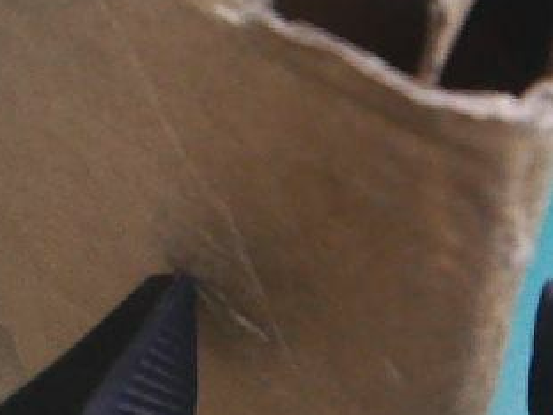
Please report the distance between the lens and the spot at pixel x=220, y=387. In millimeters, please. Close to 145 mm.
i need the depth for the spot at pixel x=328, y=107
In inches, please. It's 3.3 in away.
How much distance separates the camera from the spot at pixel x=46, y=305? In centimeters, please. Roughly 17.4 cm.
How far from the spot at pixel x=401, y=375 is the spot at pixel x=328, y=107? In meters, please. I get 0.042 m.
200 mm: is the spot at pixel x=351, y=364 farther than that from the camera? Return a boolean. false
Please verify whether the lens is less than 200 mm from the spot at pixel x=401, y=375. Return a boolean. true
